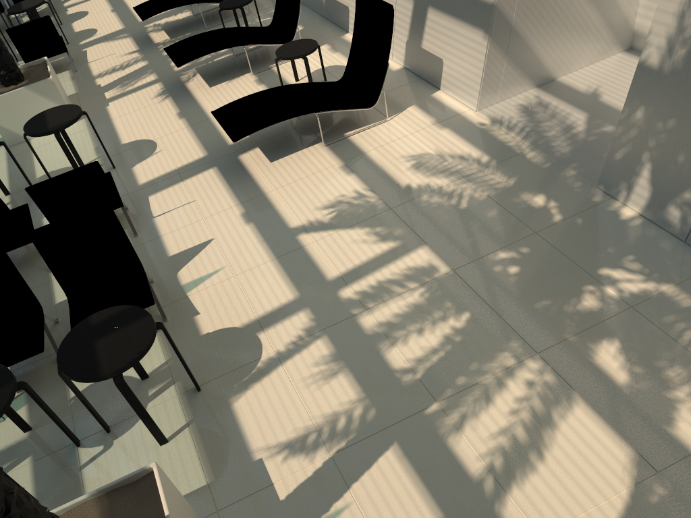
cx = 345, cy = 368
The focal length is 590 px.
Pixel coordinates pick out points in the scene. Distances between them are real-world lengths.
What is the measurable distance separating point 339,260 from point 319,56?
154 inches

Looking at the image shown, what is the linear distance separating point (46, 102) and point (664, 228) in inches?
314

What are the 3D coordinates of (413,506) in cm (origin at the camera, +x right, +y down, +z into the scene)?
(41, 84, 360)

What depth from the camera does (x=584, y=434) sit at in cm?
371

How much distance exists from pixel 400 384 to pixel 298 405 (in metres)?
0.75

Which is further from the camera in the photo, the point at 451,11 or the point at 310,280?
the point at 451,11

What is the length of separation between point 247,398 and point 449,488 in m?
1.67

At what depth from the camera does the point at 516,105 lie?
21.5 feet

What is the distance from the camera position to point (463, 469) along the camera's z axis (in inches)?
146

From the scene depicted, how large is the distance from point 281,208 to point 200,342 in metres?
1.90

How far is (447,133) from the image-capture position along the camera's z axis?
6.42 metres

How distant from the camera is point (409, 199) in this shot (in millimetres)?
5725

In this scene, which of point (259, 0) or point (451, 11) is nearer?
point (451, 11)

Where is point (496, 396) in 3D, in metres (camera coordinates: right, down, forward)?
(1.03, 0.19, 4.02)

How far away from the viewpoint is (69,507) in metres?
3.28

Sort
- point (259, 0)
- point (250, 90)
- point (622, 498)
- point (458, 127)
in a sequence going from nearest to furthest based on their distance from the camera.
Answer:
point (622, 498) → point (458, 127) → point (250, 90) → point (259, 0)

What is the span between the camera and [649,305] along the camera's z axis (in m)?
4.30

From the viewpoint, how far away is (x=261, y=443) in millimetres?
4116

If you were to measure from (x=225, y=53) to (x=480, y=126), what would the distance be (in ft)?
16.3

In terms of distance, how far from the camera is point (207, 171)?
6.83 meters

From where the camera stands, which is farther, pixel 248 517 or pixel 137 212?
pixel 137 212

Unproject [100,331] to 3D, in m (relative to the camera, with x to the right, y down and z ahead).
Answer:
(-1.68, -0.25, 4.02)

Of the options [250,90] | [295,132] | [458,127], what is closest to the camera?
[458,127]
